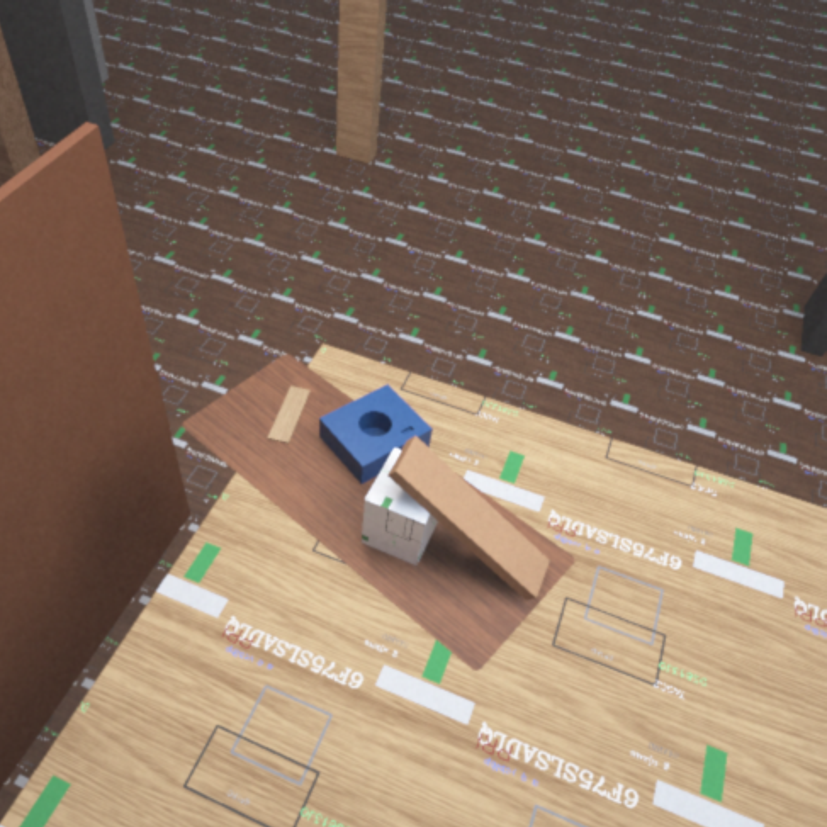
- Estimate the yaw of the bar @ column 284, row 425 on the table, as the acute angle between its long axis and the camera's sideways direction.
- 78 deg
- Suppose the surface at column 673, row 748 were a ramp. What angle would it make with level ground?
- 0 deg
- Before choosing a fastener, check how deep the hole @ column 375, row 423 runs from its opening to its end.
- 3.5 cm
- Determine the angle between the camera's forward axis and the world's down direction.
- 43 deg
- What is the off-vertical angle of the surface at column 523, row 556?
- 56 deg
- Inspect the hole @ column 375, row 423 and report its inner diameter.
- 4.7 cm
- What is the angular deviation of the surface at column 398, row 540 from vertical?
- 0 deg
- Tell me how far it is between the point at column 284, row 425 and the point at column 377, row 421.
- 13.5 cm
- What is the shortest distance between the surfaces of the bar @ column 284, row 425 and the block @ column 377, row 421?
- 3.8 cm
